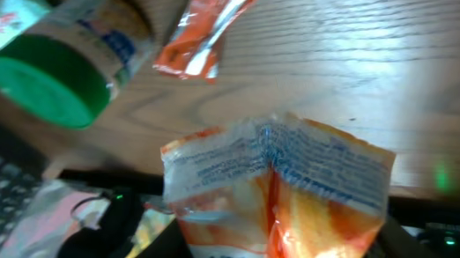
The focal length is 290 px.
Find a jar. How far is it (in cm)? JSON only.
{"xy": [66, 66], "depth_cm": 16.9}
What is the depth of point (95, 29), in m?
0.187
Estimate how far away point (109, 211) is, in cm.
51.5
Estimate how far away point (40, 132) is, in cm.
46.8
